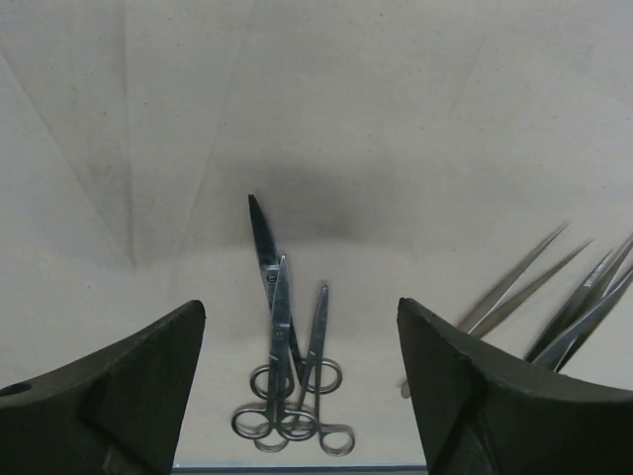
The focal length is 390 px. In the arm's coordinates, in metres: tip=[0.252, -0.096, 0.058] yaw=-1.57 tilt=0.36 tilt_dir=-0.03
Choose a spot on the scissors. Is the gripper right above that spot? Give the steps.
Scissors: at (264, 241)
Going straight down, the gripper lands at: (304, 248)
Gap right in the picture: about -0.019 m
Gap up in the picture: about 0.004 m
Picture right, in the arm's axes = (cos(yaw), sin(yaw)) = (cos(-1.57), sin(-1.57)) = (0.001, -1.000)
Picture up, in the arm's axes = (-sin(yaw), cos(yaw)) = (1.000, 0.001)
Move = gap right * picture right + gap up * picture up = -0.019 * (0.001, -1.000) + 0.004 * (1.000, 0.001) = (0.004, 0.019) m
New position = tip + move = (0.252, -0.096) + (0.004, 0.019) = (0.256, -0.077) m
Length of the move = sqrt(0.004^2 + 0.019^2) = 0.019 m
Lined up (within 0.02 m)? 0.019 < 0.02, so yes
